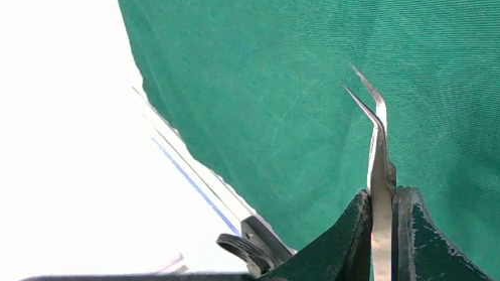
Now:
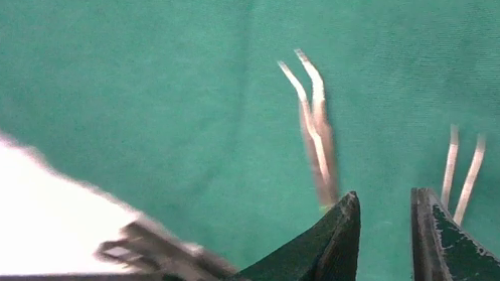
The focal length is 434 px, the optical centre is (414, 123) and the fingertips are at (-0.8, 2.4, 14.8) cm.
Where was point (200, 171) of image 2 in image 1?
[307, 190]
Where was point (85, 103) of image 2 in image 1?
[219, 104]
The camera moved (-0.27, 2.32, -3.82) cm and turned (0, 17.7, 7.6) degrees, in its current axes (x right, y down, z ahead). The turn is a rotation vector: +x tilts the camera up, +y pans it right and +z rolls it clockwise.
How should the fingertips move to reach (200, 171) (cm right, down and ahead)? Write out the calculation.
Same point in image 1: (307, 190)
Lens distortion: small
Corrected for the turn = (307, 190) rotated by (0, -17.7, -7.6) degrees = (160, 224)
Disparity in y = 224 - 171 = 53 px
Pixels from centre = 224 - 123 = 101 px
Depth = (focal length * move down - pixels from centre * move ahead) / disparity = (434 * 2.32 - 101 * (-3.82)) / 53 = (1006.88 - (-385.82)) / 53 = 1392.7 / 53 = 26.3 cm
Right of the camera = (x - centre x) * depth / focal length = (200 - 414) * 26.3 / 434 = -13.0 cm
Down from the camera = (y - centre y) * depth / focal length = (171 - 123) * 26.3 / 434 = 2.9 cm
From the fingertips = (right, down, depth) - fingertips = (-13.0, 2.9, 26.3) - (-0.8, 2.4, 14.8) = (-12.2, 0.5, 11.5) cm
Between the fingers? no
